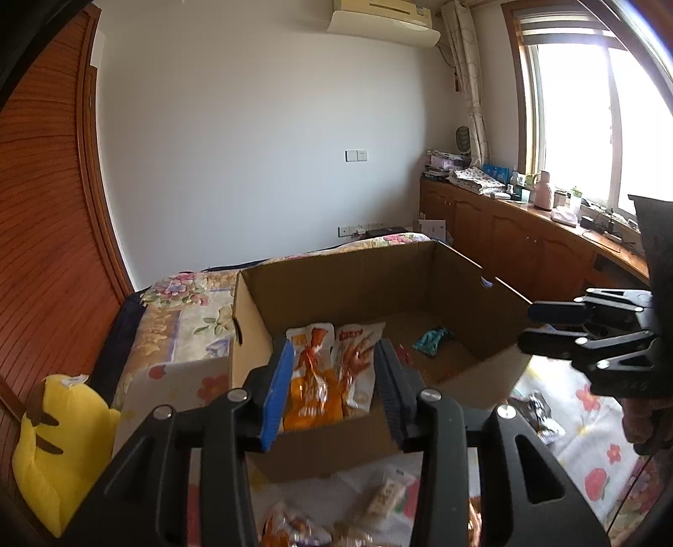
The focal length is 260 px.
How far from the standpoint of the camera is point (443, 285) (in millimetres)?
377

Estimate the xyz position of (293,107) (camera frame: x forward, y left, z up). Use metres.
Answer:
(1.474, 0.280, 1.173)

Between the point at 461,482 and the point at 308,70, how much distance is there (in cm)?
200.3

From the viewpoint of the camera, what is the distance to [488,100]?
1352 millimetres

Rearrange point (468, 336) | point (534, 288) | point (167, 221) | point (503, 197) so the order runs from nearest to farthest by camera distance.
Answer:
point (468, 336) < point (534, 288) < point (503, 197) < point (167, 221)

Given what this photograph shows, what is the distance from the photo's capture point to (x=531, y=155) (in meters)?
1.279

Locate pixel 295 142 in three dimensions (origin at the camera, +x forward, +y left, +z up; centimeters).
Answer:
(160.6, 26.9, 94.4)

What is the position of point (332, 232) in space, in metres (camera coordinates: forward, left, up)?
(2.017, 0.011, 0.367)

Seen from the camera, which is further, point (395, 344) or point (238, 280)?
point (395, 344)

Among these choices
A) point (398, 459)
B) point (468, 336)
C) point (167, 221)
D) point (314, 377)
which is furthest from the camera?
point (167, 221)

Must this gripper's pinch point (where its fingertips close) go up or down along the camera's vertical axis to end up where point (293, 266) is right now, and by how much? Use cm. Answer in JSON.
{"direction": "up", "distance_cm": 5.1}

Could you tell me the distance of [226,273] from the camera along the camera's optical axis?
1.093 metres

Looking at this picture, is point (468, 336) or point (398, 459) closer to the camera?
point (398, 459)

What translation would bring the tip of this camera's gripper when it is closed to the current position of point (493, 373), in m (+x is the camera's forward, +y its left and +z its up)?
(0.050, -0.136, -0.046)

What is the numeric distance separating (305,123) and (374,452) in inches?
73.05

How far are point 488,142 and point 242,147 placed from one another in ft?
6.002

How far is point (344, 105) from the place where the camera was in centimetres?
155.6

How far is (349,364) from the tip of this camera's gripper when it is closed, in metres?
0.192

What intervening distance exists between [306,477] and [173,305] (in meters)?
0.887

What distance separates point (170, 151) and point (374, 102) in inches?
59.15

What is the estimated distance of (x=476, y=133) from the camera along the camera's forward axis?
148.2 cm

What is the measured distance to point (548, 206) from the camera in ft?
3.619

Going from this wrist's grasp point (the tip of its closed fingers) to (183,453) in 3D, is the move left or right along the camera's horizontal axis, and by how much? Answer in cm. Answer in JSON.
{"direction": "left", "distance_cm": 4.7}

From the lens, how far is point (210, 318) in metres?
0.825

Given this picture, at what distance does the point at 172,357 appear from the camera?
61.0 cm

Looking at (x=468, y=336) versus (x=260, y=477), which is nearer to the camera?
(x=260, y=477)

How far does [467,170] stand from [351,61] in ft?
3.872
